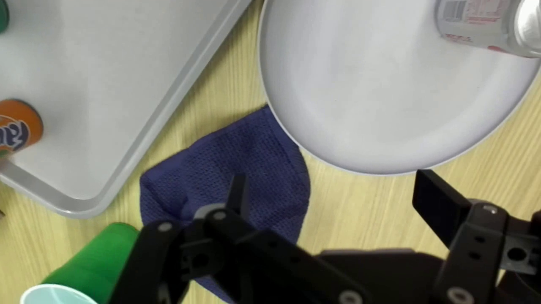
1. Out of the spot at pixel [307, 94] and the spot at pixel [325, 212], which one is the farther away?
spot at pixel [325, 212]
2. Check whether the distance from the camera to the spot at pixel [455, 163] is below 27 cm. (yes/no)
No
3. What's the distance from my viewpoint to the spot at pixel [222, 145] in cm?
32.2
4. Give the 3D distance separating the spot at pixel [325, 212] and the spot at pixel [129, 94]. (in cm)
26.9
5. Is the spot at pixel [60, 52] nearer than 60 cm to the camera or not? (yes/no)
Yes
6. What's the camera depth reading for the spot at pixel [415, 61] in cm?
30.5
